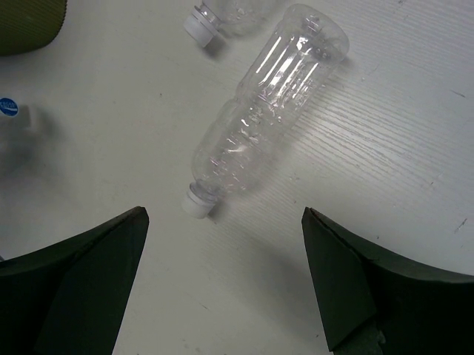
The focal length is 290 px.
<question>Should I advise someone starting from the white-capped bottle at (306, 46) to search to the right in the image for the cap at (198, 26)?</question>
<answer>no</answer>
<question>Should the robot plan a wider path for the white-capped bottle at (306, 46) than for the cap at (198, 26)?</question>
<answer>yes</answer>
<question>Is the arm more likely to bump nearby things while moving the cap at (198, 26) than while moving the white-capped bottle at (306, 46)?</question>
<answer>no</answer>
